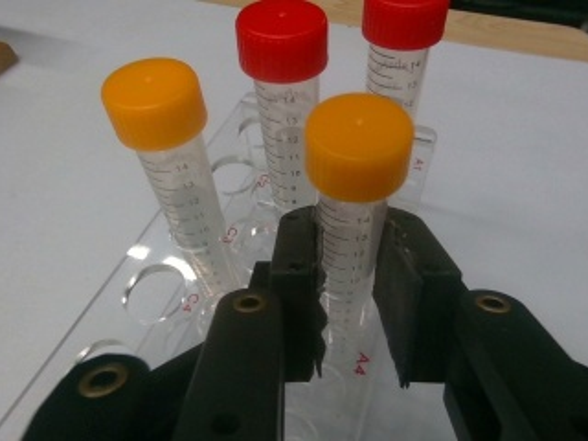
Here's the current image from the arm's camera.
Query: What's the depth to the spot at pixel (x=432, y=94) in millimeters? Number only.
Result: 272
Query: Work out how far the spot at pixel (x=10, y=327) is from the camera's viewpoint. Use millimeters. Number only.
Result: 186
Query: which of the spot at pixel (x=124, y=43) and the spot at pixel (x=33, y=180) does the camera see from farther away
Result: spot at pixel (x=124, y=43)
Query: Estimate the distance from the camera to the spot at pixel (x=484, y=315). Use millimeters. Number only.
Result: 65
Query: From the camera, how far is the spot at pixel (x=484, y=162) in millimeters? Number only.
Result: 232
Query: depth of the spot at pixel (x=274, y=135)
Use millimeters. Number only.
Result: 107
